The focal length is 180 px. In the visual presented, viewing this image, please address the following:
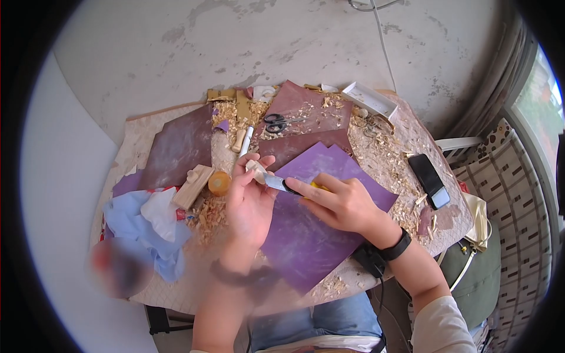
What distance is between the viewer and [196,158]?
40.5 centimetres

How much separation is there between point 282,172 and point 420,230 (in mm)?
342

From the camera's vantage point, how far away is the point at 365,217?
0.821 ft

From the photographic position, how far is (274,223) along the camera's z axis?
0.339 meters

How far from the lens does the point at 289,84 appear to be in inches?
20.82

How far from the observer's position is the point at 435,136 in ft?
3.216

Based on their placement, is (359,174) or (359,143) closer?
(359,174)

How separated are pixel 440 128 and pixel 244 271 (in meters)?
1.329

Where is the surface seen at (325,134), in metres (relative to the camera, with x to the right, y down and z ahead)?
(0.075, -0.102, 0.433)

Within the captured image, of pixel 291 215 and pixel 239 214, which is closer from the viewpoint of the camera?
pixel 239 214

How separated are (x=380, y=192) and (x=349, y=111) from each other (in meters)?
0.279

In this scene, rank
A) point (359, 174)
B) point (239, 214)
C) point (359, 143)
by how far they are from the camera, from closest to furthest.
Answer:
1. point (239, 214)
2. point (359, 174)
3. point (359, 143)

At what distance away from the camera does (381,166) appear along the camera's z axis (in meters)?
0.412

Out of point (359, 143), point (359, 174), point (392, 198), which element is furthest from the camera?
point (359, 143)

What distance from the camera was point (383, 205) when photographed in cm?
32.6

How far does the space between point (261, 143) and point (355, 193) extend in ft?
0.845

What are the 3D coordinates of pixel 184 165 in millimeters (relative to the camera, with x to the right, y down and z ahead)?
(-280, -26, 397)

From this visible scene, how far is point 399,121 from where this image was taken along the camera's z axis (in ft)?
1.628

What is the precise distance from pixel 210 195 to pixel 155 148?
27.8 cm

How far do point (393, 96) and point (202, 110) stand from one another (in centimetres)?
64.6

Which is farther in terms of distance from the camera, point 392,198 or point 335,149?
point 335,149

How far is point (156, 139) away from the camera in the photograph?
0.442m

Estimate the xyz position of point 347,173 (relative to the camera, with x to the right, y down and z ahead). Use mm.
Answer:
(116, -4, 391)
